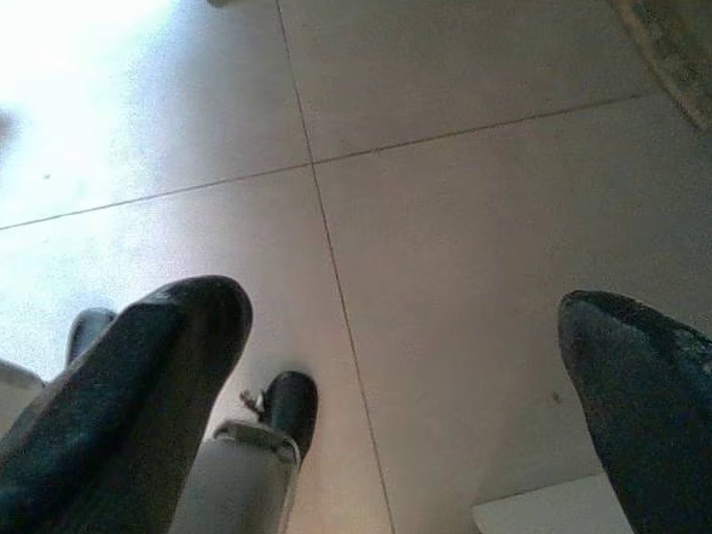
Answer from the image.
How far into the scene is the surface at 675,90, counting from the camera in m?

~0.683 metres

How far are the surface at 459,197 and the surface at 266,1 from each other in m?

~0.370 metres

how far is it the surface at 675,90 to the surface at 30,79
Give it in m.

~0.875 metres

